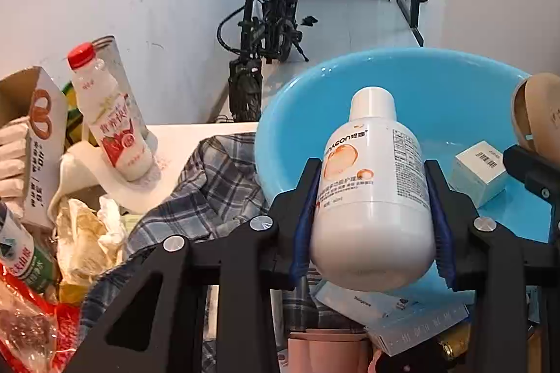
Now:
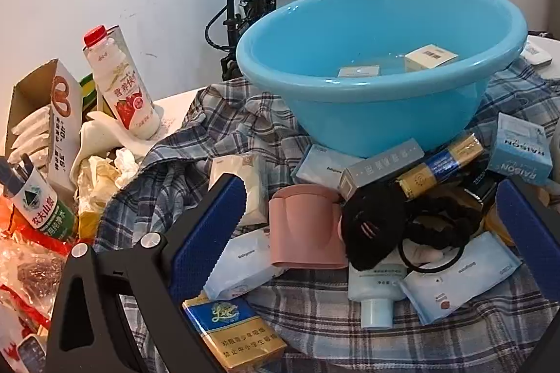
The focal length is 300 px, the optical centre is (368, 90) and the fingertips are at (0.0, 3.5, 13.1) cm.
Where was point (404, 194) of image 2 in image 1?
[446, 355]
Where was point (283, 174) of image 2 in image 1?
[301, 289]
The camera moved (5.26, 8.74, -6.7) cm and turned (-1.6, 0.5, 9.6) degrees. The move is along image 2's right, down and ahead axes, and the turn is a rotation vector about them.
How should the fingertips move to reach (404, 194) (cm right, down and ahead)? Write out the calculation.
Match in image 1: (446, 355)
Lens distortion: too large to triangulate
Estimated depth: about 20.3 cm
Right of the camera: about 2.6 cm
Down from the camera: about 7.4 cm
From the fingertips = (right, down, depth) - fingertips = (2.6, 7.4, 20.3) - (0.0, 3.5, 13.1) = (2.6, 3.9, 7.2) cm
Between the fingers? no
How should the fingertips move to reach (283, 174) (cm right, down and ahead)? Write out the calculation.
Match in image 1: (301, 289)
Lens distortion: too large to triangulate
Estimated depth: about 28.3 cm
Right of the camera: about -8.5 cm
Down from the camera: about 8.4 cm
From the fingertips = (right, down, depth) - fingertips = (-8.5, 8.4, 28.3) - (0.0, 3.5, 13.1) = (-8.5, 4.9, 15.2) cm
Between the fingers? no
